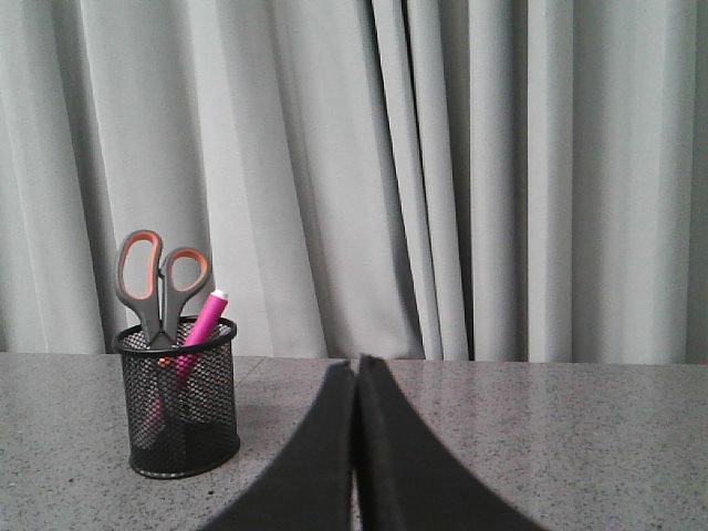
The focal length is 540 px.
**Report the depth value at the spot at (606,122).
a. 572mm b. 399mm c. 279mm**
a. 572mm

**Would the spot at (278,510) be more than 44mm from the camera in this shot?
a. No b. Yes**
b. Yes

**How far does the spot at (278,510) sit from the spot at (606,122)?
a. 343mm b. 599mm**
b. 599mm

**Of the spot at (628,392) and the spot at (274,346), which lies nearer to the camera?
a. the spot at (274,346) b. the spot at (628,392)**
b. the spot at (628,392)

**I'm wondering how far the spot at (376,252) is from the spot at (459,466).
a. 264mm b. 559mm**
b. 559mm

**The spot at (459,466) — depth?
a. 74mm b. 116mm c. 182mm d. 47mm**
a. 74mm

